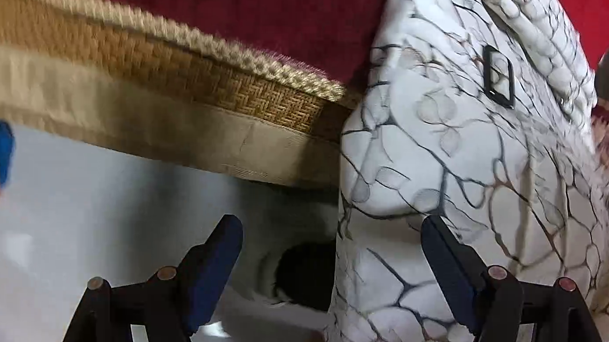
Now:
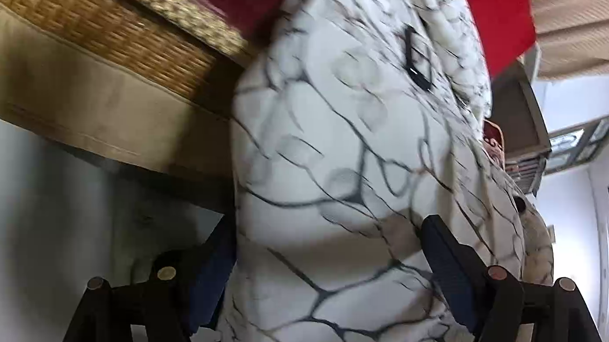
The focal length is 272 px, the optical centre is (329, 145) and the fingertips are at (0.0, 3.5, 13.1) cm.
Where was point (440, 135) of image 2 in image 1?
[517, 152]
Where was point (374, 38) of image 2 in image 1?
[450, 73]
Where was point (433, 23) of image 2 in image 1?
[517, 29]
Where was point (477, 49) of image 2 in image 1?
[571, 40]
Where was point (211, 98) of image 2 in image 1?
[326, 130]
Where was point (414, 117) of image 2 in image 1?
[489, 140]
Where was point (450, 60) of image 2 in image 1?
[542, 60]
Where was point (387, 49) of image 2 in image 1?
[464, 79]
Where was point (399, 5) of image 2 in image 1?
[477, 25]
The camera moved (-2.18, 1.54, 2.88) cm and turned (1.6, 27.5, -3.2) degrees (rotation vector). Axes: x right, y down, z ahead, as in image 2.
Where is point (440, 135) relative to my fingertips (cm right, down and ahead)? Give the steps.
Same point in image 1: (517, 152)
Lens distortion: too large to triangulate
Depth: about 12.4 cm
Right of the camera: about 5.4 cm
Down from the camera: about -0.5 cm
Offset = (right, down, depth) - fingertips = (5.4, -0.5, 12.4) - (0.0, 3.5, 13.1) = (5.4, -4.0, -0.7) cm
If I closed now, would that point be between the fingertips? no
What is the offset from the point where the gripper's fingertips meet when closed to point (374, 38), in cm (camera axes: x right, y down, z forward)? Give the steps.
Same point in image 1: (450, 73)
Lens distortion: too large to triangulate
Depth: about 11.1 cm
Right of the camera: about 2.0 cm
Down from the camera: about -4.7 cm
Offset = (right, down, depth) - fingertips = (2.0, -4.7, 11.1) - (0.0, 3.5, 13.1) = (2.0, -8.2, -2.0) cm
If I closed now, would that point be between the fingertips? no
